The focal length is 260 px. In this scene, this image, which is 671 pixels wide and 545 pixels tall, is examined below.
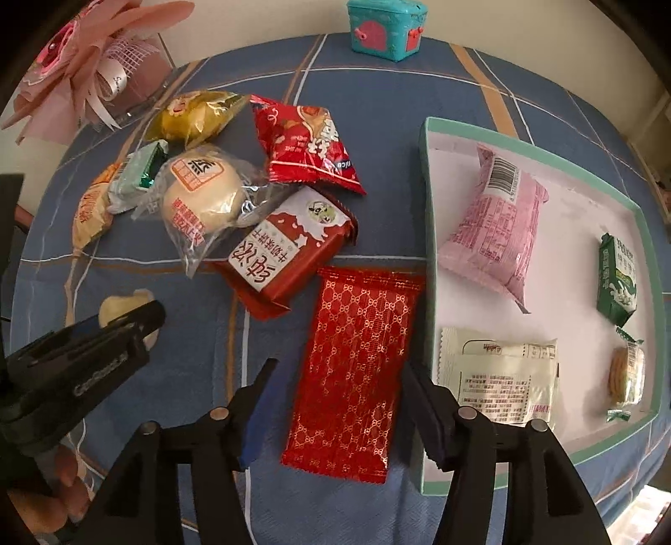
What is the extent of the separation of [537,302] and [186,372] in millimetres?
236

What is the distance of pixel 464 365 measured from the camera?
0.12 m

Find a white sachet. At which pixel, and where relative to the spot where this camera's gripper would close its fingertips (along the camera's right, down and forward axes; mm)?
(498, 376), offset (82, 6, -17)

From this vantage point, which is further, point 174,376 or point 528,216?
point 174,376

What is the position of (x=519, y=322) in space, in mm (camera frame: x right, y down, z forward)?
(114, 17, 134)

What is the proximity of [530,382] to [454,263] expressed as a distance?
81 millimetres

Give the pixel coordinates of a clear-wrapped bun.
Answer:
[201,196]

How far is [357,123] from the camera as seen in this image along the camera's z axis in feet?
0.57

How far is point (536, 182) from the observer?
120mm

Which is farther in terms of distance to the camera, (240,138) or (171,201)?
(240,138)

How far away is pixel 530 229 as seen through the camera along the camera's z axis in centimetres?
11.5

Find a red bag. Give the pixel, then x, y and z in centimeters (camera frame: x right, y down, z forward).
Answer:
(306, 146), at (-1.8, -8.1, 12.2)

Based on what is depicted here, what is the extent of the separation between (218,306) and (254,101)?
13.6 centimetres

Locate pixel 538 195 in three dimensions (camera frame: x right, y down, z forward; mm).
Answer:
(125, -63, 118)

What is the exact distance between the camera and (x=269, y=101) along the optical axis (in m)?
0.13

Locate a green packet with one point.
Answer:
[619,278]

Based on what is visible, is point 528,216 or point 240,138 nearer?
point 528,216

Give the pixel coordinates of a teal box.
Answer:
(386,25)

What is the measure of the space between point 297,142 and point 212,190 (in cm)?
5.4

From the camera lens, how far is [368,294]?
135mm

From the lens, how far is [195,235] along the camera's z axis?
0.12 meters

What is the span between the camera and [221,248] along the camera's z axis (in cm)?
15.9

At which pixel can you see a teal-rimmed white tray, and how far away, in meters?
(432, 234), 0.129 meters
